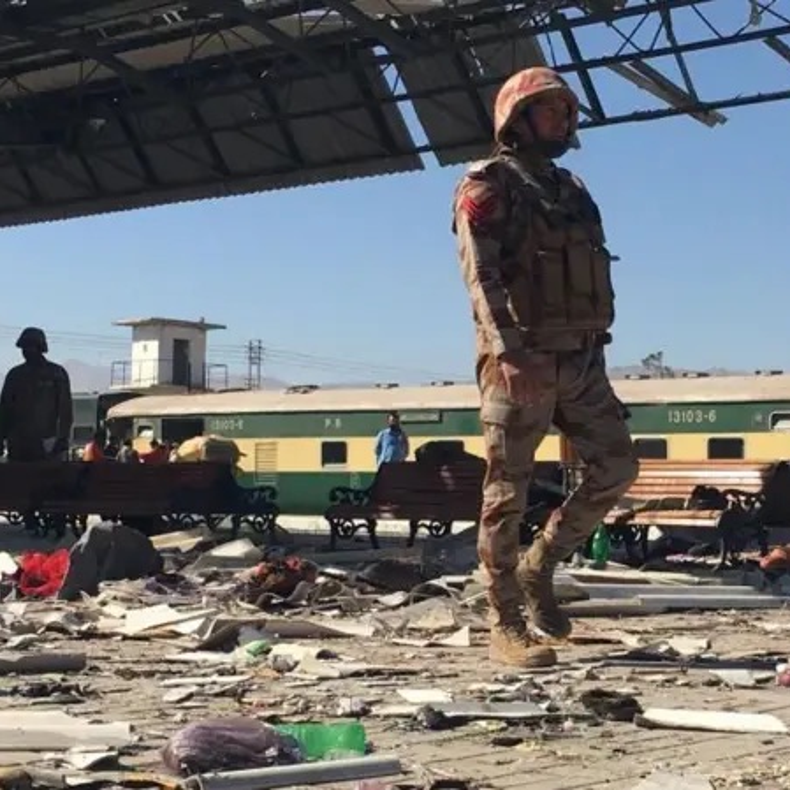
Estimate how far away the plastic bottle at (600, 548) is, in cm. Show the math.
Edge pixels: (601, 523), (601, 568)
Real span ≈ 38.8 cm
Span in the image = 568 - 523 = 45 px
Focal length ≈ 1690 px
Distance from the camera = focal length × real span / span in the image = 1690 × 38.8 / 45 = 1457.2 cm
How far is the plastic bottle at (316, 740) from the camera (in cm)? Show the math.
Edge pixels: (277, 730), (363, 726)
Real span ≈ 22.2 cm
Span in the image = √((363 - 277)² + (730 - 726)²) = 86 px
Distance from the camera = focal length × real span / span in the image = 1690 × 22.2 / 86 = 436.3 cm
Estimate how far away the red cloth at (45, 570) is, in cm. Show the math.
Edge pixels: (16, 572), (67, 572)
Real span ≈ 29.4 cm
Span in the image = 67 - 16 = 51 px
Distance from the camera = focal length × real span / span in the image = 1690 × 29.4 / 51 = 974.2 cm
